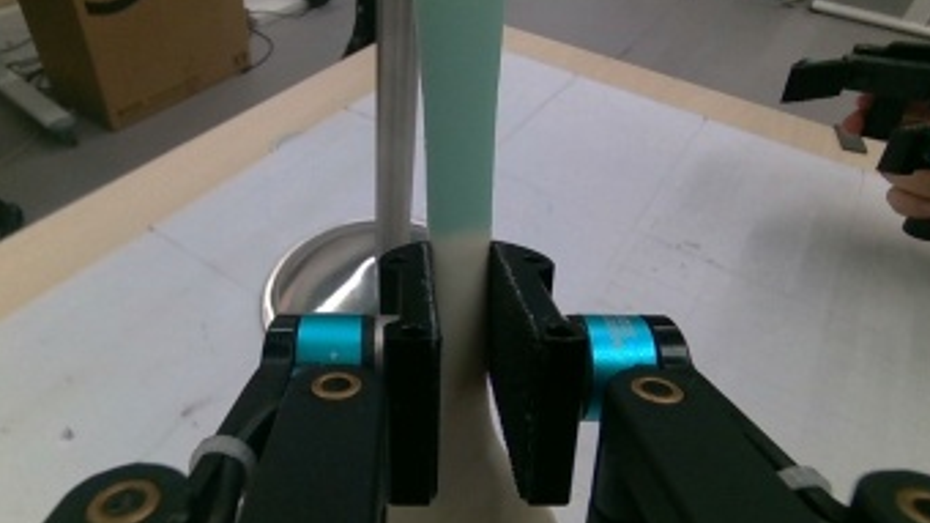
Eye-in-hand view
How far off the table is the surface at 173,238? It's 0.0 cm up.
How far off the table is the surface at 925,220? Its height is 3.9 cm.
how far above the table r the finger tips The drop is 17.7 cm.
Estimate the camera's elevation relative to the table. It's 26.0 cm up.
